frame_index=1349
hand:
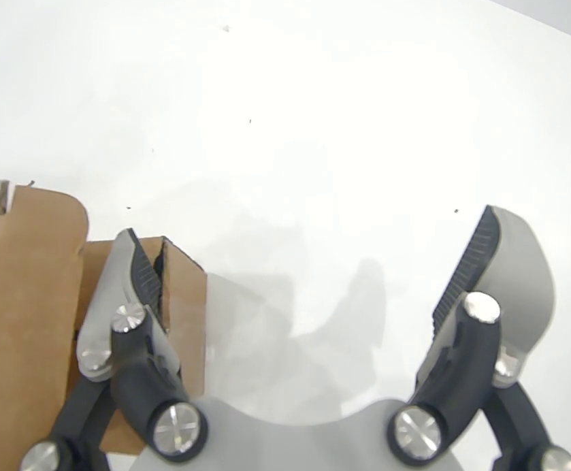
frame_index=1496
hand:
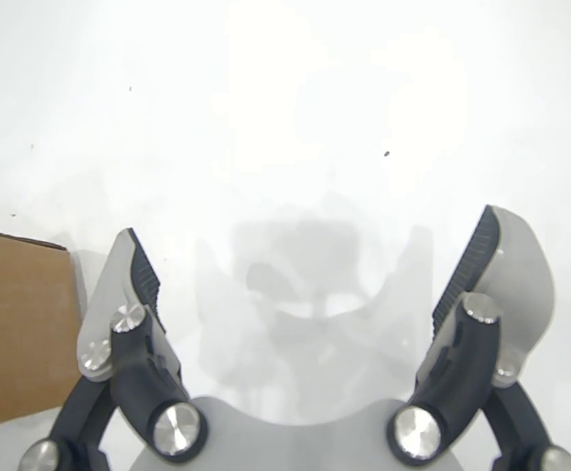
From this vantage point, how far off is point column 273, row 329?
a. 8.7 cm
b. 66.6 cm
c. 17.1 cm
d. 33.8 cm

c.

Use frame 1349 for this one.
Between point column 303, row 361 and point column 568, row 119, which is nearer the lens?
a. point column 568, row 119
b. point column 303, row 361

b.

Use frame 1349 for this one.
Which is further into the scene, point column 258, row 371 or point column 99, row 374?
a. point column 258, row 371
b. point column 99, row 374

a.

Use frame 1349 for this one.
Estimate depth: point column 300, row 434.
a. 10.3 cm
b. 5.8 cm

b.

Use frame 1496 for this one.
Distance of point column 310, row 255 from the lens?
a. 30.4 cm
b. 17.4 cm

b.

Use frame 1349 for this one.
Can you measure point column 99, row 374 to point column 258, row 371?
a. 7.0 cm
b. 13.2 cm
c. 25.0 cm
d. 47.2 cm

b.

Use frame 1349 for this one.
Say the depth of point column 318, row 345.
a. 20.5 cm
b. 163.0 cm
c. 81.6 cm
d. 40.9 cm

a.

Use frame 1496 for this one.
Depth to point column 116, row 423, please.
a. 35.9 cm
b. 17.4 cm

b.

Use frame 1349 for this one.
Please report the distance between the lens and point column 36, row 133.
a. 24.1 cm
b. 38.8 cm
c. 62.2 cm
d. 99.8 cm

a.

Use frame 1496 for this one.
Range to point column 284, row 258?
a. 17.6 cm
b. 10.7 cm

a.

